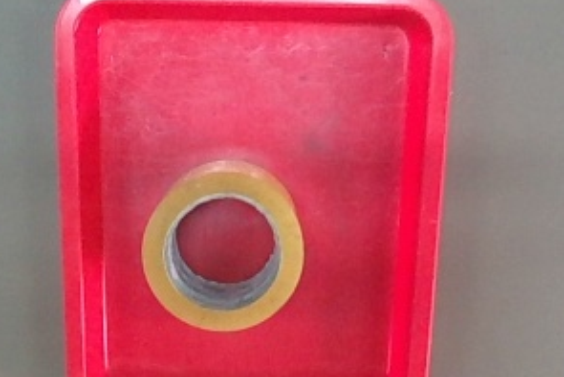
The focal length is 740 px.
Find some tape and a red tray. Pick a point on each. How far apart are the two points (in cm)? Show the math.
Tape: pixel (167, 268), depth: about 50.1 cm
Red tray: pixel (104, 119), depth: about 53.1 cm
Gap in the image plane: about 11.5 cm
Depth gap = 53.1 - 50.1 = 3.0 cm
Distance = sqrt(gap in the image plane^2 + depth gap^2) = sqrt(11.5^2 + 3.0^2) = 11.9 cm
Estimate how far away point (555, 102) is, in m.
0.524
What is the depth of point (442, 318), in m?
0.561
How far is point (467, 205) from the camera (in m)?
0.542
